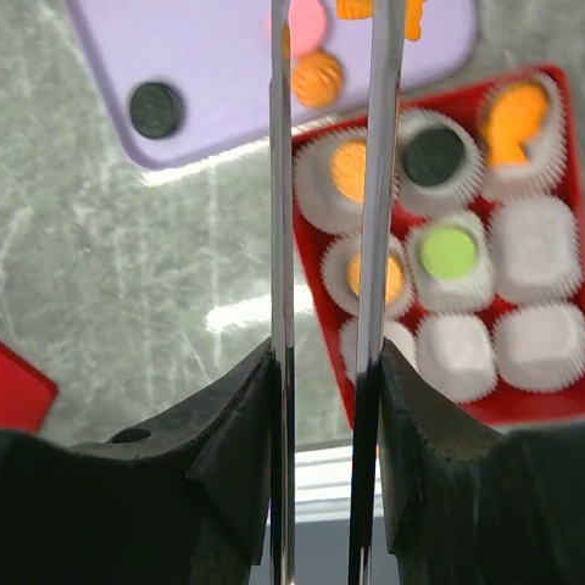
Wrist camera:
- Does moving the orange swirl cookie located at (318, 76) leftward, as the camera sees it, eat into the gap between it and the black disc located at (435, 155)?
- no
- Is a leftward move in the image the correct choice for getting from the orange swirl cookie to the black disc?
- no
